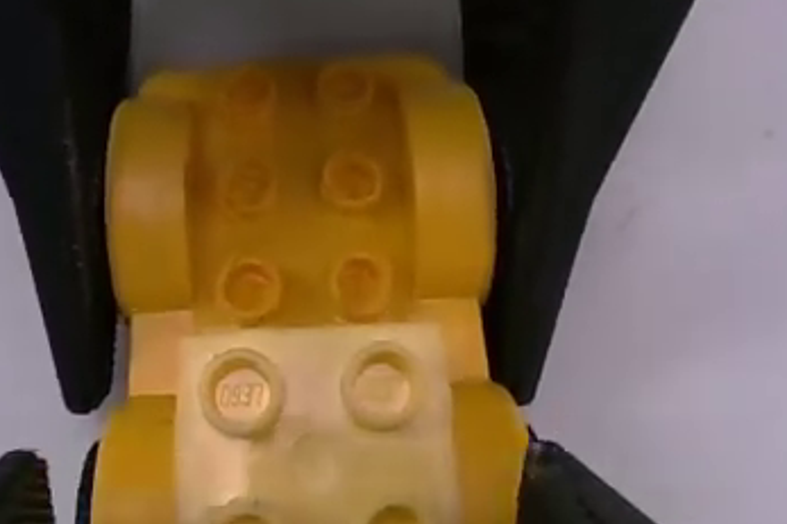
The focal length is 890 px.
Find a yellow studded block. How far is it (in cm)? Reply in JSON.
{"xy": [307, 484], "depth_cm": 10.6}
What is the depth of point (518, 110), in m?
0.128
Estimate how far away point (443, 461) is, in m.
0.107
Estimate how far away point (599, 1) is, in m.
0.108
